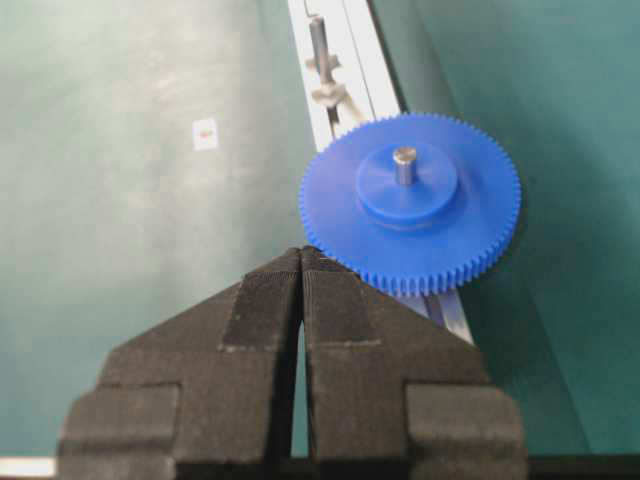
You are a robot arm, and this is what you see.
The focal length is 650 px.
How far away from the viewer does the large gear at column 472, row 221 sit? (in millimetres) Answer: 339
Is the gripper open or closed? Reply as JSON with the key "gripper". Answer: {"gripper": "closed"}
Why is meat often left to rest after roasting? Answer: Resting lets the juices settle back through the meat, so it stays moist when cut.
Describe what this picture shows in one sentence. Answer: A dark gripper is in front of a blue toothed wheel fitted on a metal pin, with a second pin standing further along a silver rail on a green surface.
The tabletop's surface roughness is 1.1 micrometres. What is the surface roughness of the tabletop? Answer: 1.1 micrometres
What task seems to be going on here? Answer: Assembling gears onto pins
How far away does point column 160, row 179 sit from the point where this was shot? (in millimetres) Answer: 459
